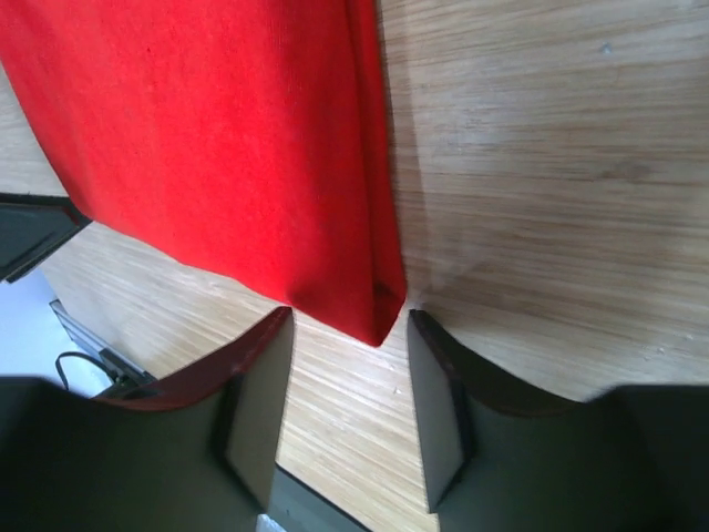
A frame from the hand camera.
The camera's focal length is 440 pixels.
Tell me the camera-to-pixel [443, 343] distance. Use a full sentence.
The camera sees pixel [443, 343] at a depth of 0.108 m.
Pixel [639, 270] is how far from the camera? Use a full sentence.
Seen from the camera, pixel [639, 270] lies at a depth of 0.096 m.
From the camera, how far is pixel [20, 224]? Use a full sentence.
Looking through the camera, pixel [20, 224] is about 0.235 m away.
